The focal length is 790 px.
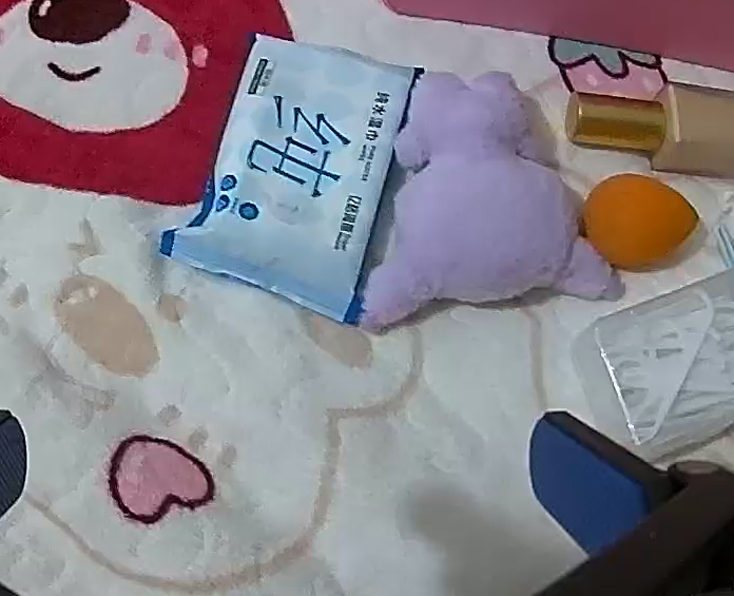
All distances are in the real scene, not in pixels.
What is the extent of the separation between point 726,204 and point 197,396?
0.259 m

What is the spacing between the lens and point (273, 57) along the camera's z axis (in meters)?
0.347

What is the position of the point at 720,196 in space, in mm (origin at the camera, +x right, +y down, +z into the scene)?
(173, -46, 354)

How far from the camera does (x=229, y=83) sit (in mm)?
354

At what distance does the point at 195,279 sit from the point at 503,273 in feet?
0.406

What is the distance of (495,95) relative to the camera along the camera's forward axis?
326mm

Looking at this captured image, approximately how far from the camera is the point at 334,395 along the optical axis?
0.303m

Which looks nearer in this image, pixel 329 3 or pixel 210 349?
pixel 210 349

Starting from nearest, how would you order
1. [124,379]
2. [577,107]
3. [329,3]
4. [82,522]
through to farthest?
1. [82,522]
2. [124,379]
3. [577,107]
4. [329,3]

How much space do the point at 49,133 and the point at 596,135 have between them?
0.253 metres

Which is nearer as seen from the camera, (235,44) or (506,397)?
(506,397)

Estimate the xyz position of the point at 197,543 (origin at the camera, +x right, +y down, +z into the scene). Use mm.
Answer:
(-60, 91, 273)

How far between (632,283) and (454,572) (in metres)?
0.145

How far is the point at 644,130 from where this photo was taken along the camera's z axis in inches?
13.59

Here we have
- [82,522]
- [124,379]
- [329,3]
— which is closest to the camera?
[82,522]

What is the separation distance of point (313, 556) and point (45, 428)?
11.3 centimetres

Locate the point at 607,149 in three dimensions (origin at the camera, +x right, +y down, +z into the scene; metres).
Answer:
(0.116, -0.068, 0.358)

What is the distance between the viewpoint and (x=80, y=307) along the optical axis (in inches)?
12.13

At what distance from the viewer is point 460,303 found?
0.327m

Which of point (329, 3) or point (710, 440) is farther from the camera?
point (329, 3)

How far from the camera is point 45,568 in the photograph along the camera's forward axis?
0.877 feet

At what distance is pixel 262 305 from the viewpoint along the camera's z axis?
31.6 centimetres

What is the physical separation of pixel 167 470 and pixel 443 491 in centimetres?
10.4
